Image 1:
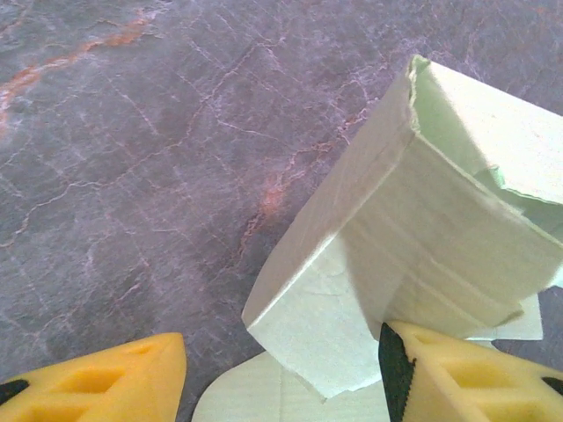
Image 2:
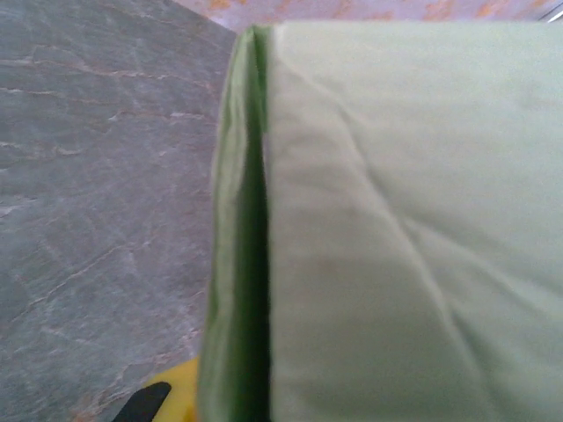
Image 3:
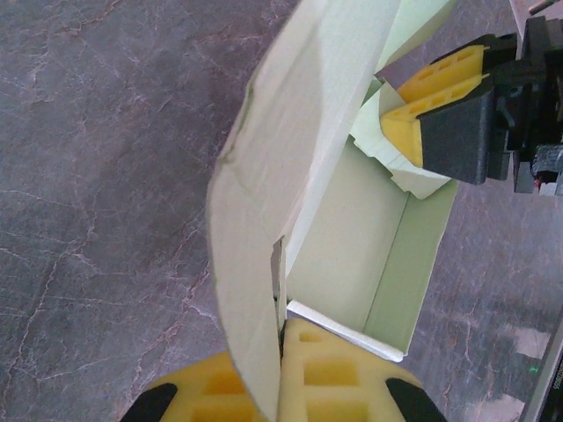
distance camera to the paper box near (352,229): 24.0cm
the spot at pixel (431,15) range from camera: 18.0cm
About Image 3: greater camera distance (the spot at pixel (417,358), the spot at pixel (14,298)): The spot at pixel (417,358)
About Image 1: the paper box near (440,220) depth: 7.2cm
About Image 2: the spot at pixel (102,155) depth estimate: 21.3cm
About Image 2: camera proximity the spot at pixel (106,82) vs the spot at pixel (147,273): The spot at pixel (147,273)
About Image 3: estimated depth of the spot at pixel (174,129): 18.5cm
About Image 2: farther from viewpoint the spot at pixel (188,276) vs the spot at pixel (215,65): The spot at pixel (215,65)
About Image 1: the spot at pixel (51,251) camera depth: 12.5cm
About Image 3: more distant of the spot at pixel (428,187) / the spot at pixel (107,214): The spot at pixel (428,187)
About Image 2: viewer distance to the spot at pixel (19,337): 14.7cm
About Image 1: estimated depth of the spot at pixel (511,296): 7.4cm
